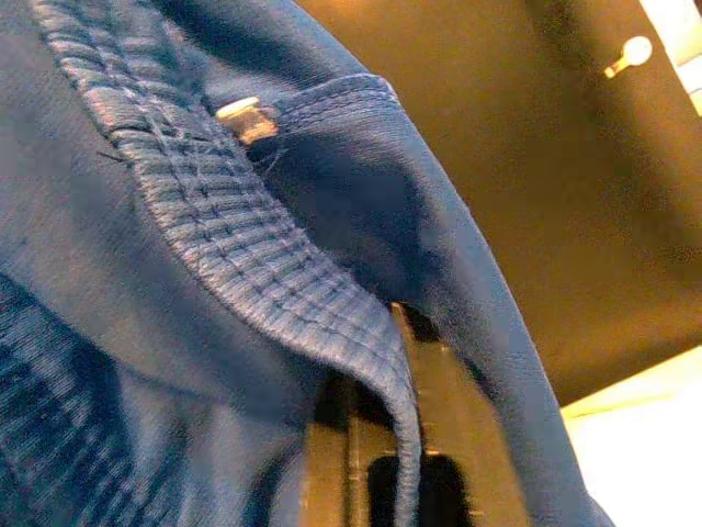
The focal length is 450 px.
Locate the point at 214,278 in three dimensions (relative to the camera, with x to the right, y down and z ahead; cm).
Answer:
(-2.1, 0.3, 6.7)

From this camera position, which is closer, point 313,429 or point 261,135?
point 313,429

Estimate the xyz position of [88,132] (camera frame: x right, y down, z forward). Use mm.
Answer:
(-44, -20, 73)

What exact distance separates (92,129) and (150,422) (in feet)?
0.203

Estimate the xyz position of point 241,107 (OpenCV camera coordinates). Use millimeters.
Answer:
(-23, -30, 90)

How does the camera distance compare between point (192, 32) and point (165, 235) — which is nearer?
point (165, 235)

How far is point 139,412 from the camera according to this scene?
3.77 inches

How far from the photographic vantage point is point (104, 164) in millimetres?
74

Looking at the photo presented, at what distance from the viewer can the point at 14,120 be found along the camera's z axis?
7.0 cm

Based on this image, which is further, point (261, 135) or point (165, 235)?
point (261, 135)

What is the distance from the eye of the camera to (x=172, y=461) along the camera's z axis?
0.318 feet

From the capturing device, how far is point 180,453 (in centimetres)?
9.7

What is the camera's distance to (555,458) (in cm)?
8.5

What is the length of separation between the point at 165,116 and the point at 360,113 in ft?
0.118

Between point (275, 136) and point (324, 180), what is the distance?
1.3 cm

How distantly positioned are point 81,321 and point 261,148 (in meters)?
0.047

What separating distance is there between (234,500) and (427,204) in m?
0.075

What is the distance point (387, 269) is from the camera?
0.321 ft

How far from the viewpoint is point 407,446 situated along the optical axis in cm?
6.2

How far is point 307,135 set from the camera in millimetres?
91
